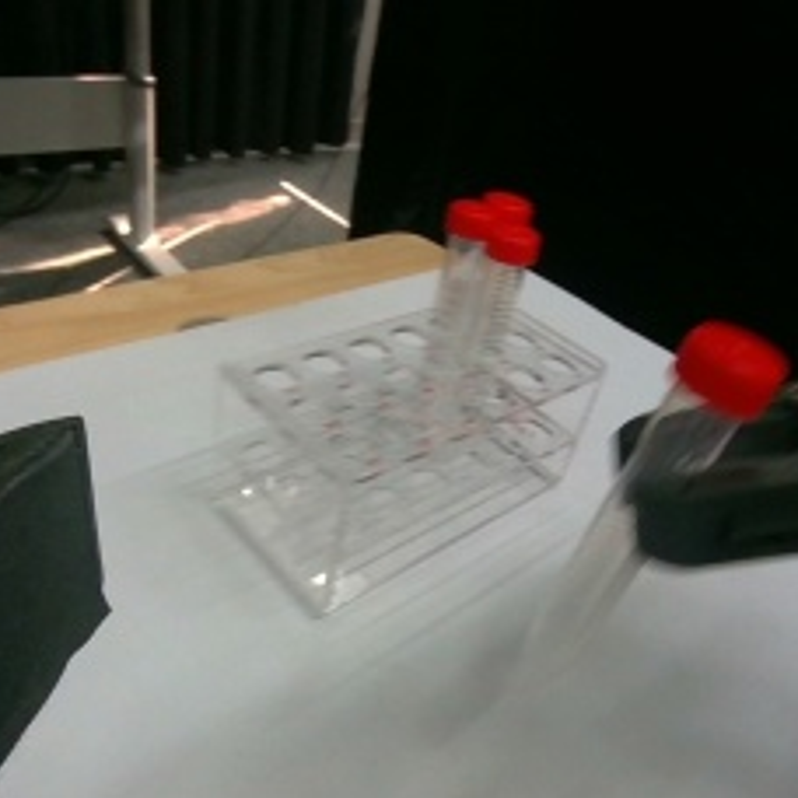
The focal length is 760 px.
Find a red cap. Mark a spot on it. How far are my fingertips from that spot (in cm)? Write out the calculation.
Where the fingertips would meet: pixel (456, 472), depth ~ 11.4 cm
Red cap: pixel (729, 358), depth ~ 15.4 cm
Forward = object depth - fingertip depth = 15.4 - 11.4 = 4.0 cm
Right of the fingertips ~ 5.9 cm
Down from the fingertips ~ -2.0 cm
Distance = sqrt(forward**2 + right**2 + down**2) = sqrt(4.0**2 + 5.9**2 + (-2.0)**2) = 7.4 cm
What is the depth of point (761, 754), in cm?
28.0
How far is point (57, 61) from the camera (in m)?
1.889
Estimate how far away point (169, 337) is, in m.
0.434
